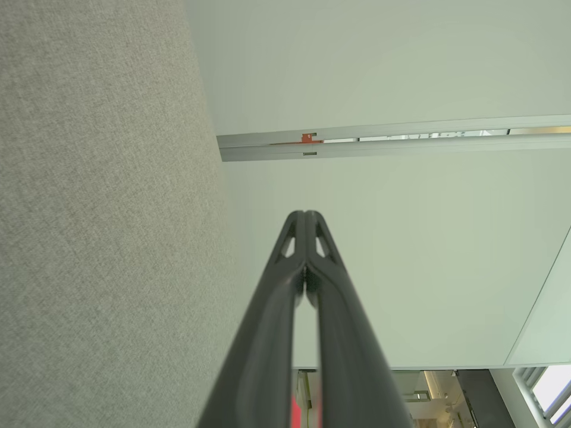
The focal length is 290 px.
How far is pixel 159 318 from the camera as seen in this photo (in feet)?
0.827

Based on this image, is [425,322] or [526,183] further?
[425,322]

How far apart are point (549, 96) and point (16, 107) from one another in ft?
2.820

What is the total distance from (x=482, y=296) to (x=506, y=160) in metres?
0.463

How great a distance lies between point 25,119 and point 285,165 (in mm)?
629

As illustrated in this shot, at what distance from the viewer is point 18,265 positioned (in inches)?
5.59

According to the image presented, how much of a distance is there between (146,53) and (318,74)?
47.3 centimetres

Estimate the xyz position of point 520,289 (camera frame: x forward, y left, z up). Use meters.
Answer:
(0.868, -0.734, -0.237)

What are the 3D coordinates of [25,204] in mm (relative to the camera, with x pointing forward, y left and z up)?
(145, 131, 5)

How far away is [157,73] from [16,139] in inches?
5.73

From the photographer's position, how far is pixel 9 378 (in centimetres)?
13.9

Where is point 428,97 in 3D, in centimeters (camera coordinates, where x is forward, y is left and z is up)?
(62.7, -32.2, 26.3)

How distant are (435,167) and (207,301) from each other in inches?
24.80

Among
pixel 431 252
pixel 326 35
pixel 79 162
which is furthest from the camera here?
pixel 431 252

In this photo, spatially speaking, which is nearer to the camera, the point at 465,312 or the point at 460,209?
the point at 460,209

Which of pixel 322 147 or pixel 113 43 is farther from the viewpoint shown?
pixel 322 147

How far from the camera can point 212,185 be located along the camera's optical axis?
365 mm

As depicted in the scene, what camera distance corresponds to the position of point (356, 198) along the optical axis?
0.776 meters

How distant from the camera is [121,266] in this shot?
209 mm

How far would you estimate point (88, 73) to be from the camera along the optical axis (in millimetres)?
180

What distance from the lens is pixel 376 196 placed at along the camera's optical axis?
0.767 metres

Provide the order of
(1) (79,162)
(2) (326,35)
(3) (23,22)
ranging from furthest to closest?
(2) (326,35) → (1) (79,162) → (3) (23,22)

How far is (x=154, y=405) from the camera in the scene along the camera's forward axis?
24.5cm
